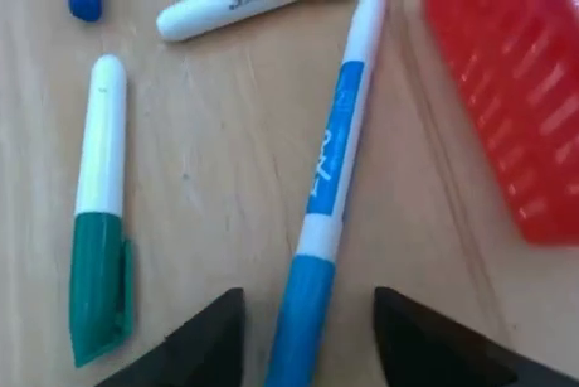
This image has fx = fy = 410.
If the green-capped marker near (98,277) tows the blue-capped marker near (317,227) behind it, which way is the pair heading in the image, right or left? left
For someone standing opposite the camera and facing it, is the green-capped marker near (98,277) to their left or right of the blue-capped marker near (317,227)? right
